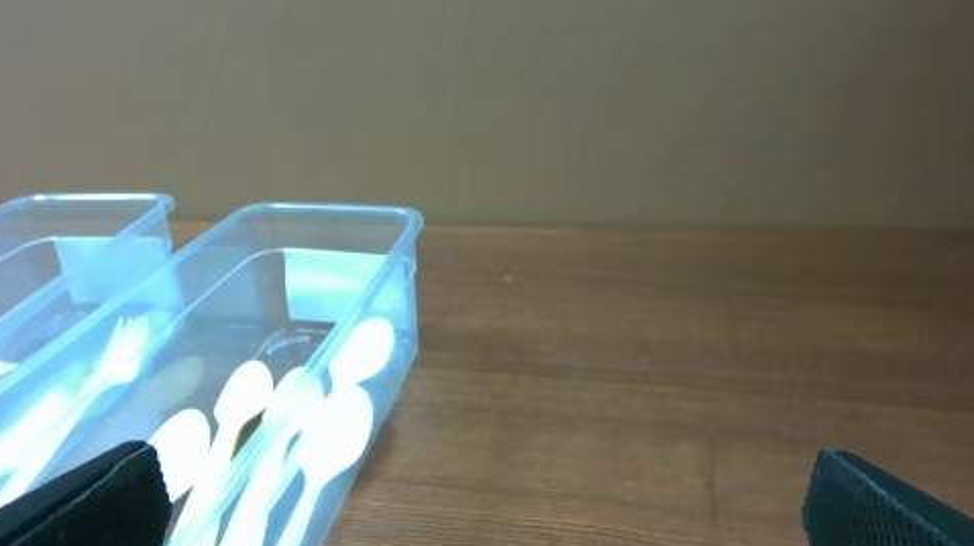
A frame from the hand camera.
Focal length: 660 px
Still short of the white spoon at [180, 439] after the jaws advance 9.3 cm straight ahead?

yep

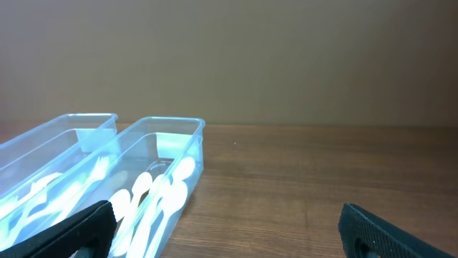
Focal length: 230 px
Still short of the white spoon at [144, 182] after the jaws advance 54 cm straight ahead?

nope

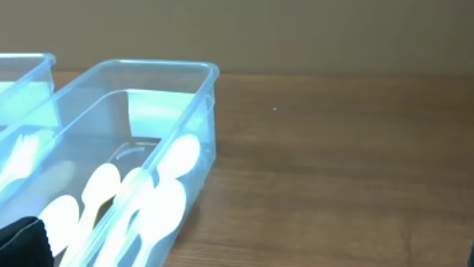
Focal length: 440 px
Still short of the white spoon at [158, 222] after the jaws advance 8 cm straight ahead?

yep

